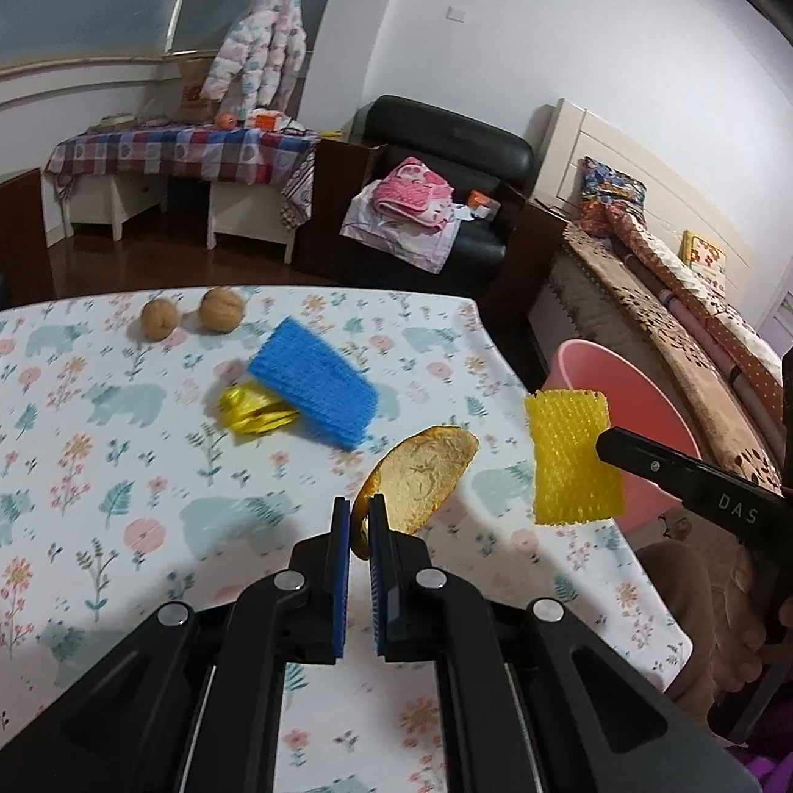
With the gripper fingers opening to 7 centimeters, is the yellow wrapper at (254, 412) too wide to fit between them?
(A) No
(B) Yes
(A) No
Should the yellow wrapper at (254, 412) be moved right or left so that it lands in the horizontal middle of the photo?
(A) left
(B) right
(B) right
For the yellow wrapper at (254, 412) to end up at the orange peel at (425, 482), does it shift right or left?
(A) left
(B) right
(B) right
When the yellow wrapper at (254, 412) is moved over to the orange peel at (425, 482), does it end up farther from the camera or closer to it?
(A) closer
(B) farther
(A) closer
